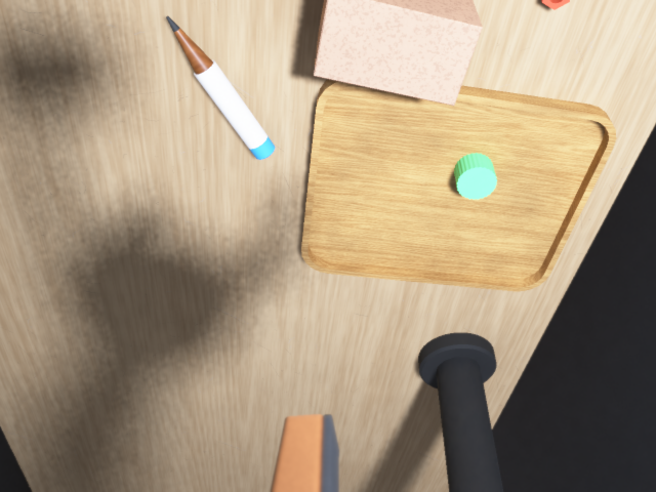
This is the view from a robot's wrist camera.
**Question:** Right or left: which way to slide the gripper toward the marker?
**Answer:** Left.

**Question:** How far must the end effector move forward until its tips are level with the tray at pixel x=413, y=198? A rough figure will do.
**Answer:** About 365 mm along the axis.

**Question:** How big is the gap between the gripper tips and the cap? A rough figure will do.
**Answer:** Something like 405 mm.

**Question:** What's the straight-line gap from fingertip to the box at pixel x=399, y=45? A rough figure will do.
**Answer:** approx 304 mm

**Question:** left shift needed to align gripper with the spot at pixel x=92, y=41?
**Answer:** Yes

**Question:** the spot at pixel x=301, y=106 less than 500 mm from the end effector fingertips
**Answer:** Yes

